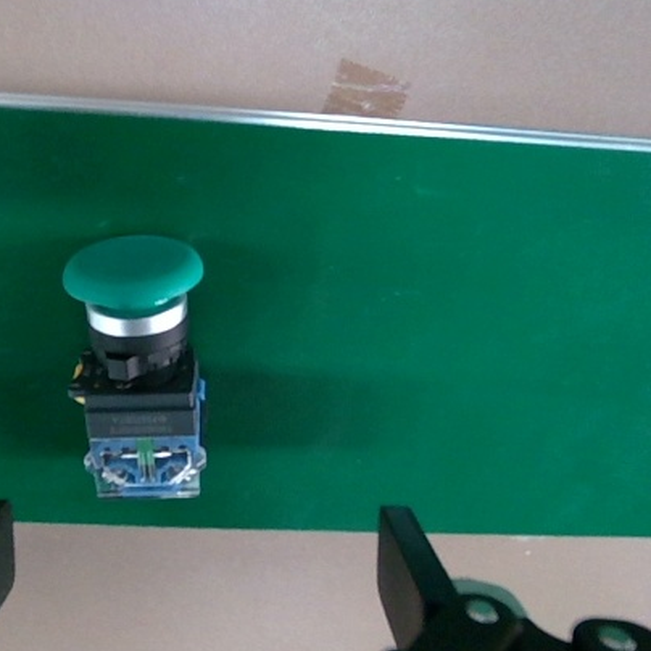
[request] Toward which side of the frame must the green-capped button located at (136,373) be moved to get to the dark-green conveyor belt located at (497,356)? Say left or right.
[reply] Right.
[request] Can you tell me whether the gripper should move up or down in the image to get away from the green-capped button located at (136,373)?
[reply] Down.
